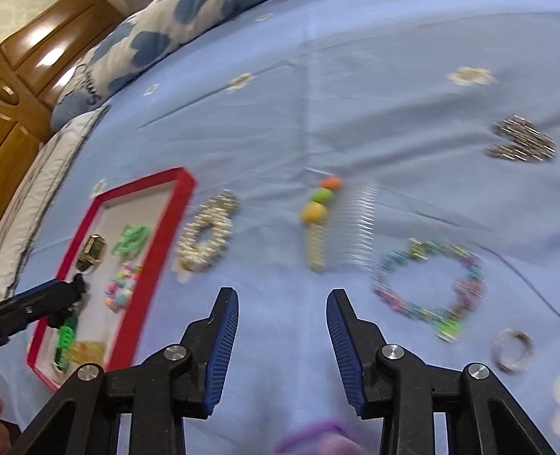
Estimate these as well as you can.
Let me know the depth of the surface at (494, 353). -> 12.5 centimeters.
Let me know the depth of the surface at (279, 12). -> 56.4 centimeters.
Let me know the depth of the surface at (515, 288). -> 13.7 centimeters.
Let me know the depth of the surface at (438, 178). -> 20.4 centimeters.
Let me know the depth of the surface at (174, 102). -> 51.1 centimeters.
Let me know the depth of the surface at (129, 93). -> 73.6 centimeters.
